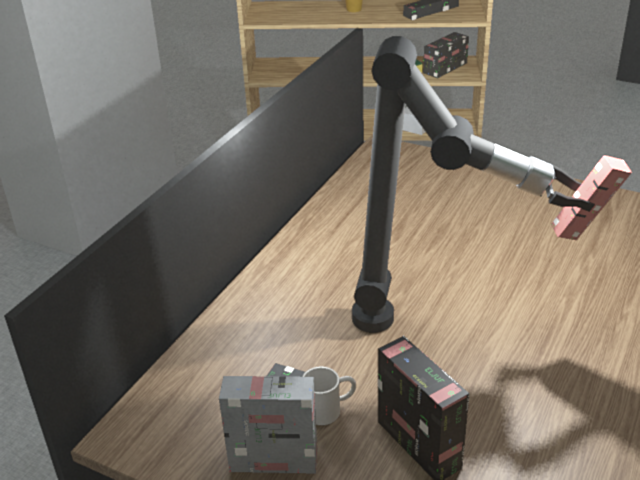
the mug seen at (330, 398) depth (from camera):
1.6 metres.
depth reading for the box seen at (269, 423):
1.5 metres.
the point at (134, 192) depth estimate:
3.3 metres.
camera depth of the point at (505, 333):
1.8 metres.
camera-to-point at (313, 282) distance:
2.0 metres.
